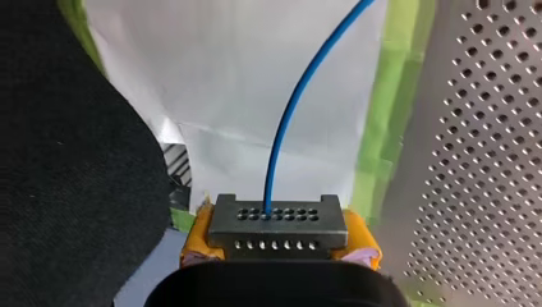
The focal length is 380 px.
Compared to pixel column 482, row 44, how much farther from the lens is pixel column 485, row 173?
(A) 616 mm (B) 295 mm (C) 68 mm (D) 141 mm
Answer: C
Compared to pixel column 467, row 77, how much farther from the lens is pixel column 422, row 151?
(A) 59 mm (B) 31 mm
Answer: A
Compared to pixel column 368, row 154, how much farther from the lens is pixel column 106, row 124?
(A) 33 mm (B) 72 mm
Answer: B
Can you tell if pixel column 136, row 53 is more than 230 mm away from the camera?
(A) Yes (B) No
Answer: A
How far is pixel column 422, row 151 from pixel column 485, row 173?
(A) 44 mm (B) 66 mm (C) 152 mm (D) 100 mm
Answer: B
